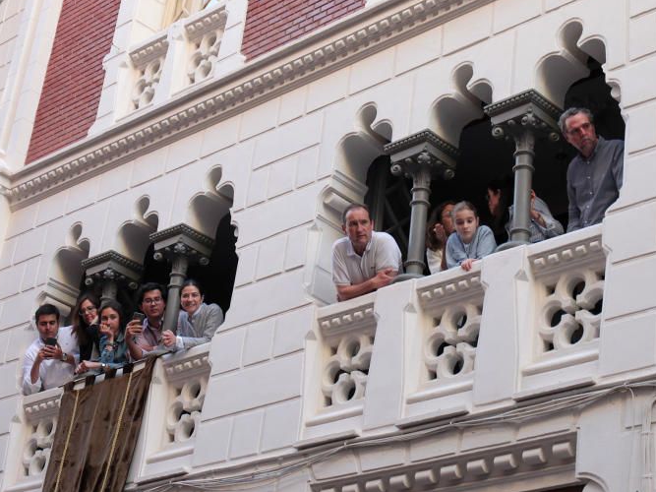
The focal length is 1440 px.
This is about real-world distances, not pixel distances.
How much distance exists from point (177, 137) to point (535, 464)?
606cm

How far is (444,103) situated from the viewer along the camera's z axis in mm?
11900

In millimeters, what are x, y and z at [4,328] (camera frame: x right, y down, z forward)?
(-3373, 856, 15163)

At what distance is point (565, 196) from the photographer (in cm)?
1422

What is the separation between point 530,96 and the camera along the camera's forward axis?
11.1 meters

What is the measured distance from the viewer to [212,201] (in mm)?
13763

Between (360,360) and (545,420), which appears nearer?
(545,420)

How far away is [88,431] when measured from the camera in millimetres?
13229

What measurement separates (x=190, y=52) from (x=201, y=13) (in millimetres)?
425

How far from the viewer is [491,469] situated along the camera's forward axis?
9.88 metres

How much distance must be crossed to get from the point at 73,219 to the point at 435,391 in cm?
587

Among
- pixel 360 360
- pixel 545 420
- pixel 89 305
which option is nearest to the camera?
pixel 545 420

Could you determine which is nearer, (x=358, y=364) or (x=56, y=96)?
(x=358, y=364)

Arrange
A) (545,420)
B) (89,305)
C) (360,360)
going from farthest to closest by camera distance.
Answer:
(89,305) → (360,360) → (545,420)

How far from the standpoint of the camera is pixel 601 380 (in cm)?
939

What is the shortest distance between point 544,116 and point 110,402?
4.82 meters

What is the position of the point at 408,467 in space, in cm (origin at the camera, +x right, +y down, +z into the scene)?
(58, 159, 1033)

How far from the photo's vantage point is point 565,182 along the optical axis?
13991 millimetres

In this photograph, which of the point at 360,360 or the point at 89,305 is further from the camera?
the point at 89,305

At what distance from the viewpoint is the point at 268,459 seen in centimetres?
1139

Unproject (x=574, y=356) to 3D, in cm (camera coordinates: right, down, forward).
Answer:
(167, 75, 974)

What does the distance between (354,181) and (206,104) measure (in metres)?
2.17

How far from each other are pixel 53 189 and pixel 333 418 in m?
5.71
